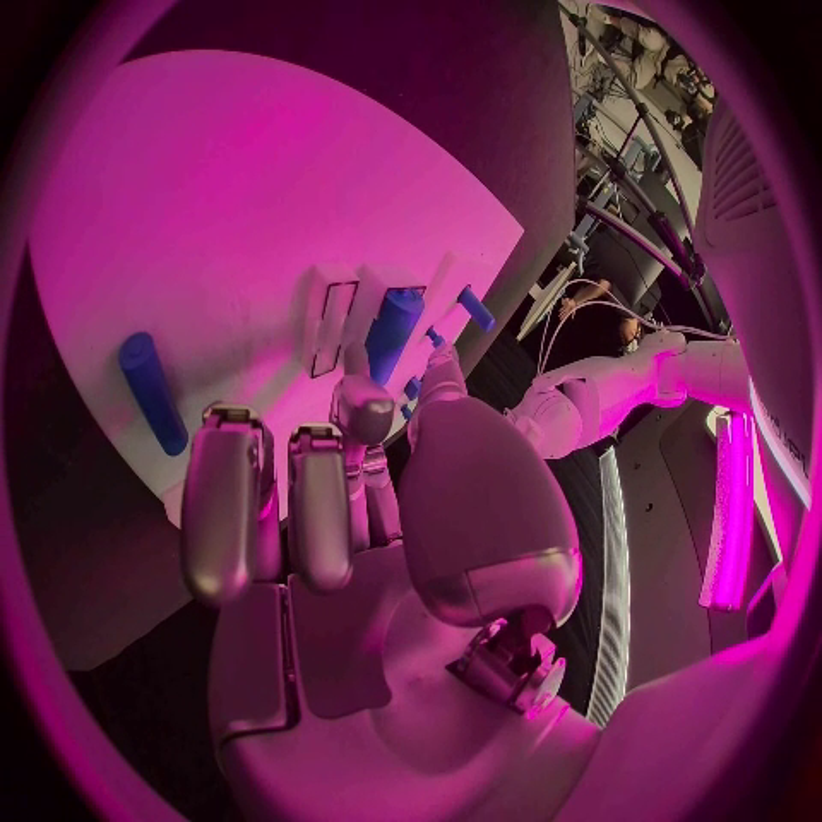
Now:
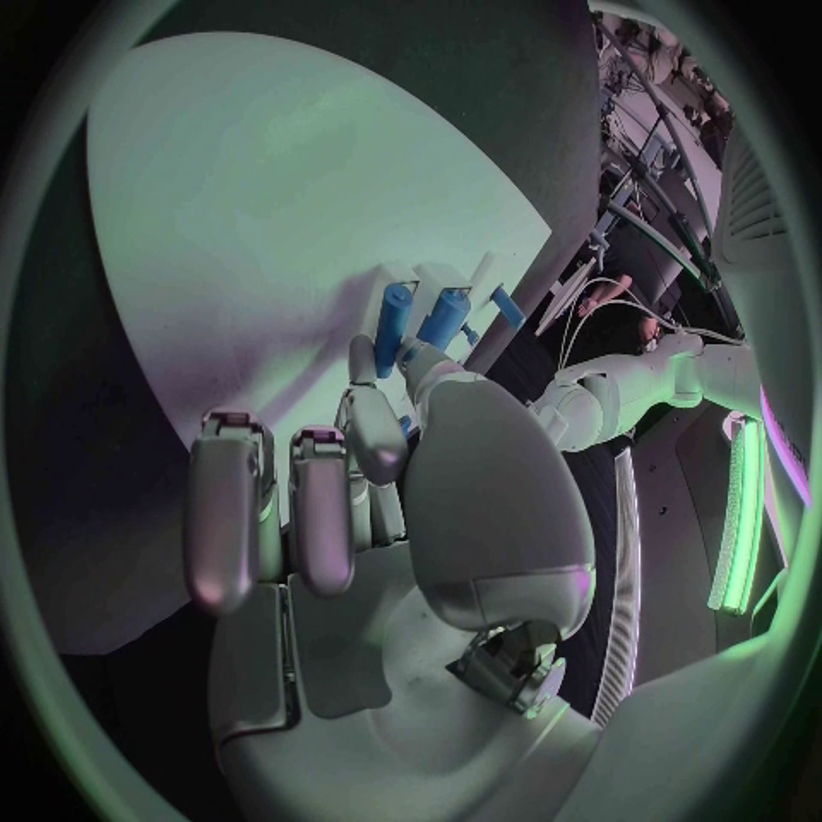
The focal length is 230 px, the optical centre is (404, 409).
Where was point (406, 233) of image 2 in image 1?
[343, 231]
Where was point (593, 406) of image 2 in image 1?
[571, 413]
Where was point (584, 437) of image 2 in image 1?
[563, 444]
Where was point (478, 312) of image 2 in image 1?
[446, 317]
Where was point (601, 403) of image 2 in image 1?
[580, 408]
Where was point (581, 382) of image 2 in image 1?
[559, 388]
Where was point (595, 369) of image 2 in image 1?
[573, 373]
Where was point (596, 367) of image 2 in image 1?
[575, 371]
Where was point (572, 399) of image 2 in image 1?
[550, 407]
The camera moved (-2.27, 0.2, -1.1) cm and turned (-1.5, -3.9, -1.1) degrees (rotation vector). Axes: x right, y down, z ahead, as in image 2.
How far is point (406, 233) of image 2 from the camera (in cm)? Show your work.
Match in image 1: (343, 231)
Lens distortion: too large to triangulate
Depth ≈ 10.7 cm
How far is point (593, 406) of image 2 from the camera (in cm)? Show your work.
Match in image 1: (571, 413)
Lens distortion: too large to triangulate
Depth ≈ 27.9 cm
